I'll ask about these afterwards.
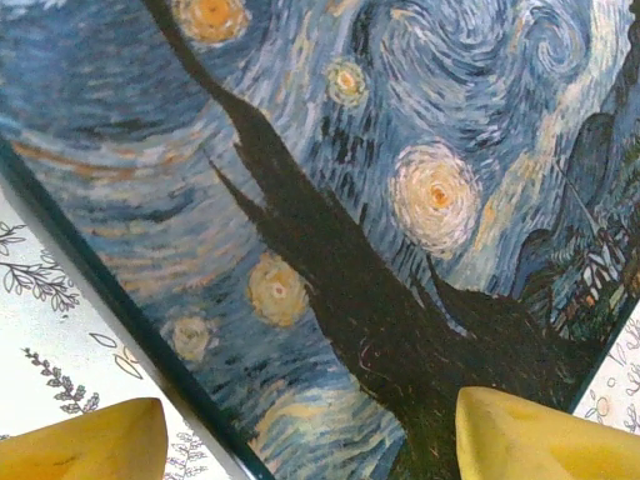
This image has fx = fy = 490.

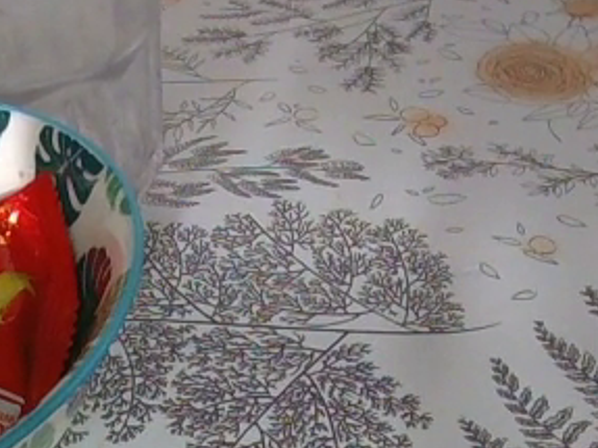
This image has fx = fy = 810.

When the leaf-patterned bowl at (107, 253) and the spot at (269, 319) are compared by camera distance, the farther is the spot at (269, 319).
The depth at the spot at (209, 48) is 32.5 cm.
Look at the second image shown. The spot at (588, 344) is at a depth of 21.2 cm.
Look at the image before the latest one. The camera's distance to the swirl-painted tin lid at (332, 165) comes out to 9.6 cm.
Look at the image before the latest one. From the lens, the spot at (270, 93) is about 9.0 cm away.
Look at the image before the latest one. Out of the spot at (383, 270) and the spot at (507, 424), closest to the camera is the spot at (507, 424).
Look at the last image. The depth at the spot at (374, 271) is 23.2 cm.
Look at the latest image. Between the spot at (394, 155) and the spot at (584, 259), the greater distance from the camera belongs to the spot at (394, 155).
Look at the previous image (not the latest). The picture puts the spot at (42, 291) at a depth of 12.6 cm.
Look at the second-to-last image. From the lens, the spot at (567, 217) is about 12.8 cm away.
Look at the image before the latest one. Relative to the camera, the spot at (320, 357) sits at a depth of 9.2 cm.
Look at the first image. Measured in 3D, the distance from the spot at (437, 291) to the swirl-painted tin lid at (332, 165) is 3.6 cm.
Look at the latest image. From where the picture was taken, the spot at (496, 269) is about 23.2 cm away.
